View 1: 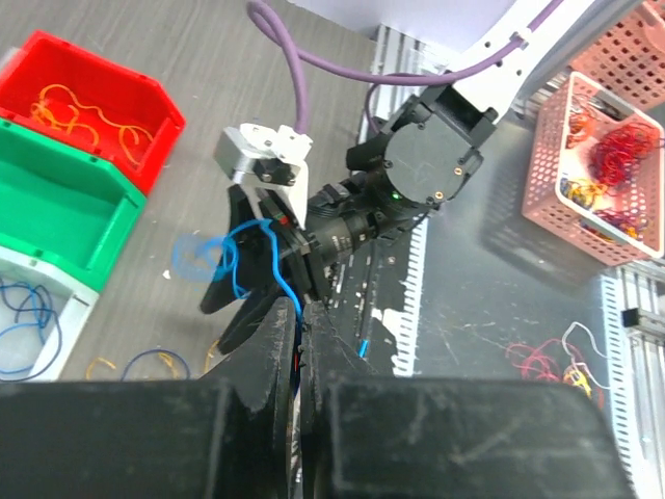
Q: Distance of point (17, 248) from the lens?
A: 15.3 inches
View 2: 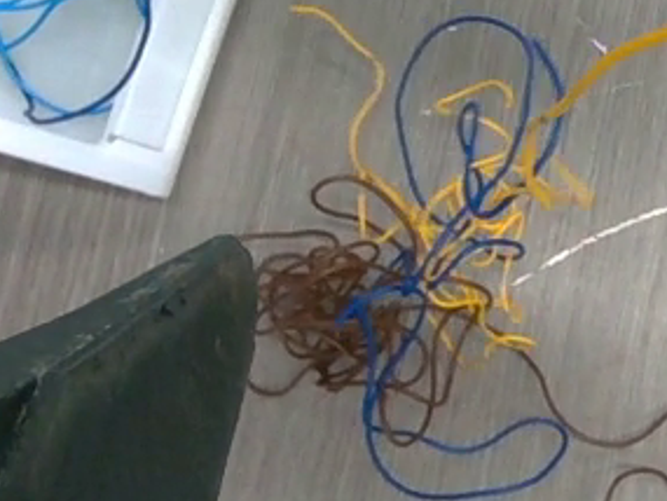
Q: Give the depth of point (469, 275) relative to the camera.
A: 15.1 inches
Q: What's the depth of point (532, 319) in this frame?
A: 14.9 inches
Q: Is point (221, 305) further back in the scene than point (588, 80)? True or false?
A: False
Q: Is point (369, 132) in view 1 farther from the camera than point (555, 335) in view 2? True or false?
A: True
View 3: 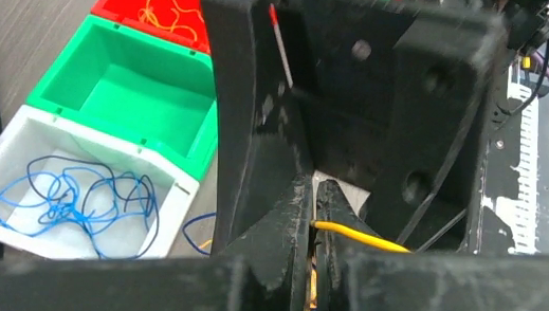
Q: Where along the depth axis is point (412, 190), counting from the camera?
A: 5.0 inches
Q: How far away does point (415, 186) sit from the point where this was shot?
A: 5.0 inches
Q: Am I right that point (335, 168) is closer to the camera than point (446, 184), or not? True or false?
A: False
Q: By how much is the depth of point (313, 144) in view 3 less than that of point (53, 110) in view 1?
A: 13.0 inches
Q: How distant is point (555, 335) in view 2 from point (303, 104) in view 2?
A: 5.2 inches
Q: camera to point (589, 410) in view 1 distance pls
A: 1.4 inches
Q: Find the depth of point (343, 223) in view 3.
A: 3.9 inches
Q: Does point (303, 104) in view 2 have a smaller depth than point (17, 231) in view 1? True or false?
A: True
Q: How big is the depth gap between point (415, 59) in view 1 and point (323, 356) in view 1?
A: 27.7 inches
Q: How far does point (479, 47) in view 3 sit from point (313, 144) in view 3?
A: 3.8 inches
